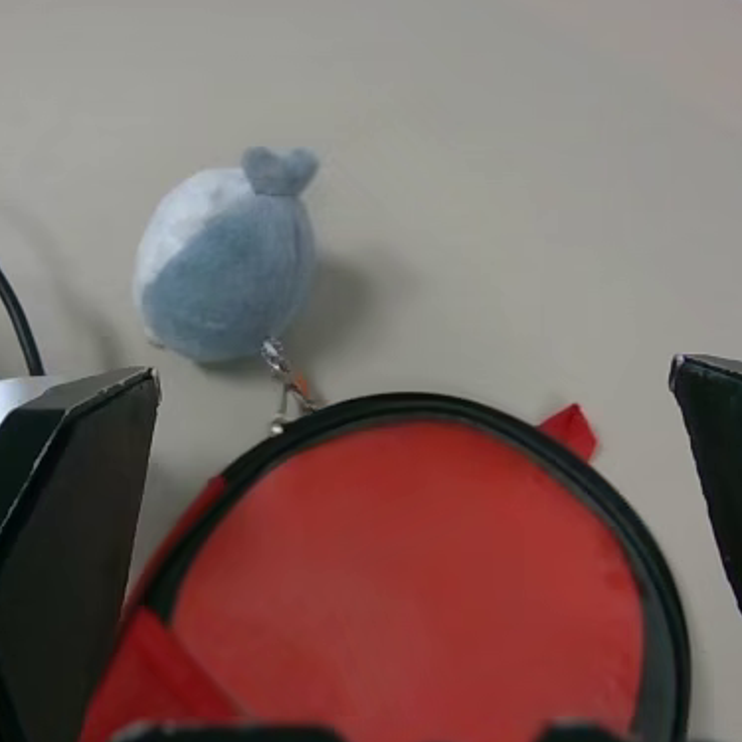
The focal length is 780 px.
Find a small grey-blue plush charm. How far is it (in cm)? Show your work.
Location: (226, 256)
Opposite edges: (222, 359), (226, 169)
Size in pixels = sqrt((226 - 222)^2 + (359 - 169)^2) = 190 px
Actual size ≈ 7.4 cm
Distance = focal length * actual size / size in pixels = 780 * 7.4 / 190 = 30.4 cm
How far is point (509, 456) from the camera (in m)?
0.298
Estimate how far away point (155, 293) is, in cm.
29.1
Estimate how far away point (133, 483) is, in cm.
9.4
